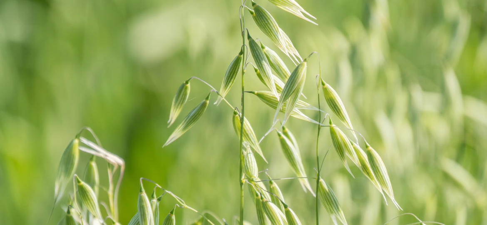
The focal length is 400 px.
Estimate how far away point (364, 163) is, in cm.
14.3
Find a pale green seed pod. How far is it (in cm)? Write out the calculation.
Location: (381, 173)
Endpoints: (366, 141), (398, 209)
Span in pixels = √((398 - 366)² + (209 - 141)²) = 75 px
Real span ≈ 2.7 cm
Depth = focal length × real span / span in pixels = 400 × 2.7 / 75 = 14.4 cm
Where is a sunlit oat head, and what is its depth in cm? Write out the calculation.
Location: (229, 76)
Endpoints: (217, 103), (243, 48)
Span in pixels = √((243 - 217)² + (103 - 48)²) = 61 px
Real span ≈ 2.0 cm
Depth = focal length × real span / span in pixels = 400 × 2.0 / 61 = 13.1 cm
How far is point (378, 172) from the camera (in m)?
0.142
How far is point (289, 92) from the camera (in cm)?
12.4
